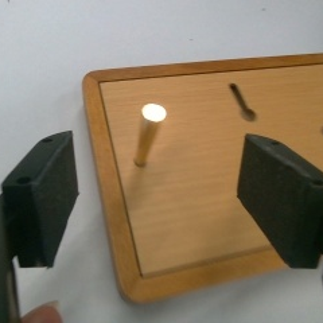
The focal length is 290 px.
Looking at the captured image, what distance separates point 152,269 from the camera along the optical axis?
115 mm

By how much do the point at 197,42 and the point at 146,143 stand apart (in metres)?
0.136

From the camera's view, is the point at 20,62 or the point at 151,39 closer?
the point at 20,62

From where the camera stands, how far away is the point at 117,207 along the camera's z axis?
0.413 ft

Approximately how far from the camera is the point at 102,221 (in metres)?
0.143

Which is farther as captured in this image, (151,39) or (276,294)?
(151,39)

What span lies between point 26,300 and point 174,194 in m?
0.079

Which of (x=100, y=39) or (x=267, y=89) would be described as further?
(x=100, y=39)

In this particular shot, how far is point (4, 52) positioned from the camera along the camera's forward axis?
0.186 metres

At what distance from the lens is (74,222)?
140 mm

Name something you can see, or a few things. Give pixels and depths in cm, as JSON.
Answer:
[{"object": "little wooden peg", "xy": [147, 132], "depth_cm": 11.0}]

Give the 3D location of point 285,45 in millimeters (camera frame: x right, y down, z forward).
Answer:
(98, -92, 238)

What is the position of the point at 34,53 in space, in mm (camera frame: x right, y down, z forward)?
(-86, -73, 189)

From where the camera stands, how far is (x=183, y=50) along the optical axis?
0.215 meters

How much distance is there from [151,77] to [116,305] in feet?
0.390

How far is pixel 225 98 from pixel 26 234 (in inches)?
5.09

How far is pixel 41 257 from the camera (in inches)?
3.00

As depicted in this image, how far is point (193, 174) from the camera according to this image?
0.458ft
